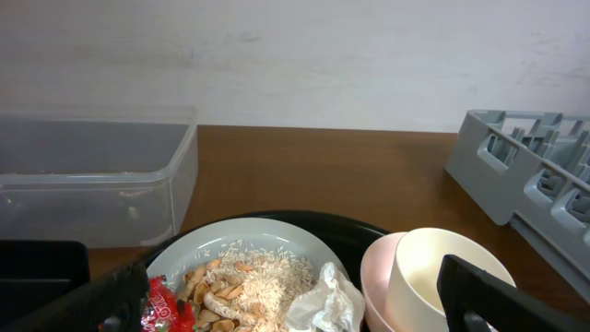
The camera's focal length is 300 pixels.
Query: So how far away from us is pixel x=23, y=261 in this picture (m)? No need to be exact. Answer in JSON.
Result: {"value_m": 0.27}
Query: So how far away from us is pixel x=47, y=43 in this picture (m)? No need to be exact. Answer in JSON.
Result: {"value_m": 0.52}
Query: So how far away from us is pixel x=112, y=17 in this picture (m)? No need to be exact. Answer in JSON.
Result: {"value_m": 0.51}
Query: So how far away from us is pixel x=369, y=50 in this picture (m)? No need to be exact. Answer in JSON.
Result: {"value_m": 0.56}
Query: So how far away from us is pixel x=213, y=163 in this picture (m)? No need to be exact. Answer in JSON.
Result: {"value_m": 0.48}
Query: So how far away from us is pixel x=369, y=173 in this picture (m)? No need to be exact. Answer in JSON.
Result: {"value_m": 0.48}
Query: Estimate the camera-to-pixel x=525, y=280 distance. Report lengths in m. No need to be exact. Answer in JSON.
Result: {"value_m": 0.31}
